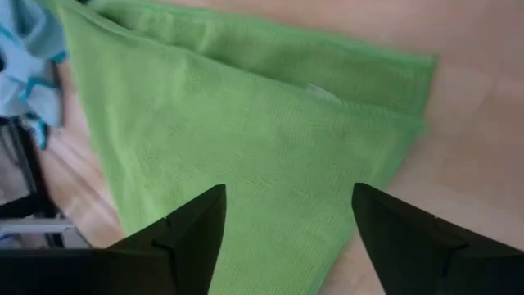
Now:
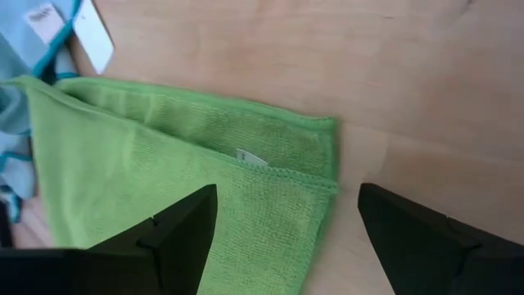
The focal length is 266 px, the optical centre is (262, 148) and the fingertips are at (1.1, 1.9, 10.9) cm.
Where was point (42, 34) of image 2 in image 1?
out of view
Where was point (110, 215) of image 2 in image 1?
[163, 144]
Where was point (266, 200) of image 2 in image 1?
[340, 133]
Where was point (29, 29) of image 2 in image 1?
out of view
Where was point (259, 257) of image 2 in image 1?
[321, 193]
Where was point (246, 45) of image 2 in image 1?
out of view
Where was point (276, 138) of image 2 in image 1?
[359, 73]
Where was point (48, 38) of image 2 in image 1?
out of view
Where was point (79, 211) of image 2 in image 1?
[128, 139]
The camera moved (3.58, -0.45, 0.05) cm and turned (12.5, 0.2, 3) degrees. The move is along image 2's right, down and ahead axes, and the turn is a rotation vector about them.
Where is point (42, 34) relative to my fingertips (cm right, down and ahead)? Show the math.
In image 1: out of view, so can't triangulate
Depth ≈ 22.3 cm
Right of the camera ≈ -18.7 cm
Down from the camera ≈ -9.8 cm
From the fingertips = (right, down, depth) - fingertips = (-18.7, -9.8, 22.3) - (1.1, 1.9, 10.9) = (-19.8, -11.7, 11.4) cm
If I closed now, would that point be between the fingertips? no
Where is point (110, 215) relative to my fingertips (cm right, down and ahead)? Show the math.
In image 1: (163, 144)
Lens distortion: small
Without the rotation = (163, 144) rotated by (-12.5, -0.2, -3) degrees = (161, 208)
Shift in x = 161 - 110 = 51 px
Pixels from centre = 161 - 262 = -101 px
Depth = (focal length · move right - pixels from centre · move ahead) / shift = (266 · 3.58 - (-101) · 0.05) / 51 = (952.28 - (-5.05)) / 51 = 957.33 / 51 = 18.8 cm
Right of the camera ≈ -10.9 cm
Down from the camera ≈ 4.7 cm
From the fingertips = (right, down, depth) - fingertips = (-10.9, 4.7, 18.8) - (1.1, 1.9, 10.9) = (-12.0, 2.8, 7.9) cm
If I closed now, would that point be between the fingertips? no
